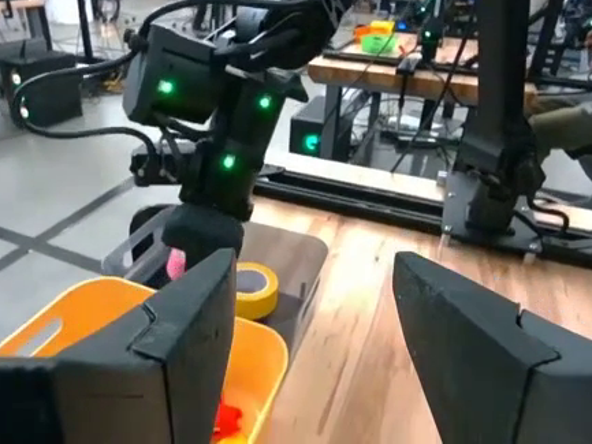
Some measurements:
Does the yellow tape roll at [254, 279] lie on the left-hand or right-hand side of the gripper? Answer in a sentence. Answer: Relative to my fingers, the yellow tape roll at [254, 279] is on my left.
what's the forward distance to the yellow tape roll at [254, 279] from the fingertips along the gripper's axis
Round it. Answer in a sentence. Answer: The approach depth from the fingertips to the yellow tape roll at [254, 279] is about 30 centimeters.
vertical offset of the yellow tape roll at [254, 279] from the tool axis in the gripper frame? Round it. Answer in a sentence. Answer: The gripper's vertical error to the yellow tape roll at [254, 279], expressed in its own frame, is 17 centimeters down.
